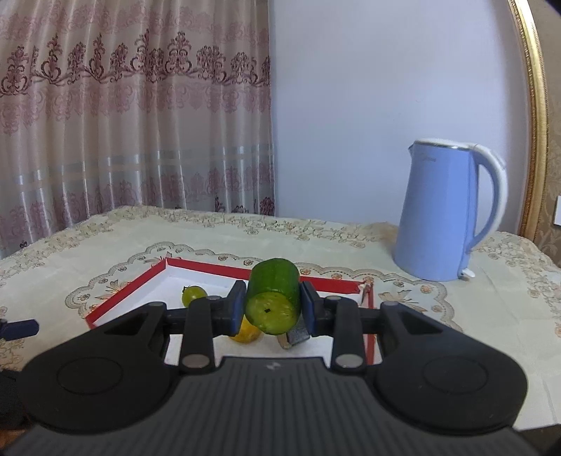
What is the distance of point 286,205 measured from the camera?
4.844 ft

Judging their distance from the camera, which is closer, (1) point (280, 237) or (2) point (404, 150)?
(1) point (280, 237)

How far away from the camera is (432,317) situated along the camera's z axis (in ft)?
0.957

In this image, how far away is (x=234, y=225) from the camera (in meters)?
0.637

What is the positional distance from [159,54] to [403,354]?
51.21 inches

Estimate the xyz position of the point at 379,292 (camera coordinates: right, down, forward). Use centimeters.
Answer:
(16.4, 10.7, 36.5)

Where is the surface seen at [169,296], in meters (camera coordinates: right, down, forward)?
(-0.152, 0.111, 0.356)

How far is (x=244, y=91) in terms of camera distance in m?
1.245

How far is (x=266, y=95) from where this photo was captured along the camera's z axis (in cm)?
132.8

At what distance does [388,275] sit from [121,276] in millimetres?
467

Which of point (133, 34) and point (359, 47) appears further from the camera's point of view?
point (359, 47)

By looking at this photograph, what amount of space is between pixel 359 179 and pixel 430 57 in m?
0.678

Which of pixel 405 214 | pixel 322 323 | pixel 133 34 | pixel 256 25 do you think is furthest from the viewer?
pixel 256 25

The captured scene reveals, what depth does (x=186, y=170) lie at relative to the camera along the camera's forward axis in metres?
1.121

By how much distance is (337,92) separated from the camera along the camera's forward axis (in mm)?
1113

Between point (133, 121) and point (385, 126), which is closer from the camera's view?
point (133, 121)

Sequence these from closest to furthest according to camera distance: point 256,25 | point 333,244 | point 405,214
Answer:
1. point 405,214
2. point 333,244
3. point 256,25

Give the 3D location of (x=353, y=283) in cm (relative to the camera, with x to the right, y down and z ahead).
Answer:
(10.8, 8.2, 33.2)

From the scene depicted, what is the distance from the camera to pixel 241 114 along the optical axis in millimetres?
1276

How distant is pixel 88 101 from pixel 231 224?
2.546 feet

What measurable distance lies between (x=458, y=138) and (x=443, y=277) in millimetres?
820

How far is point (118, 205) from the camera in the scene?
0.982 meters

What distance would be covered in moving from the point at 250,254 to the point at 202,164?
0.801m
